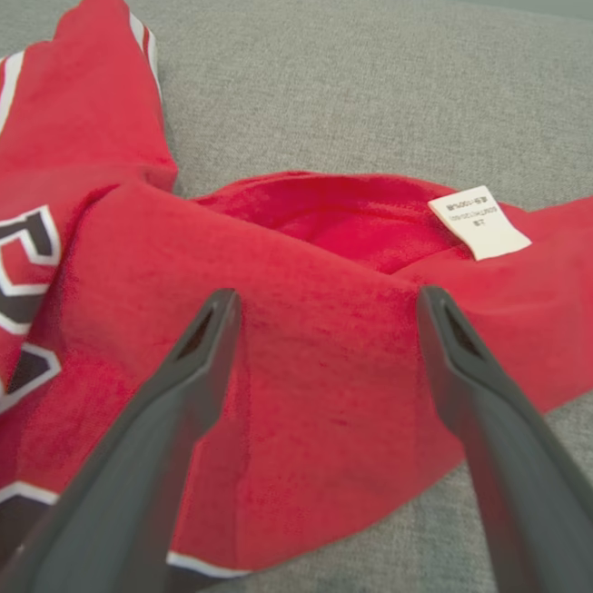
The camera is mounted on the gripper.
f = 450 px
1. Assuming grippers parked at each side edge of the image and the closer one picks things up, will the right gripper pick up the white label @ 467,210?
yes
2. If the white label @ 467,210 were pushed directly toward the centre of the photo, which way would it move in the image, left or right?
left
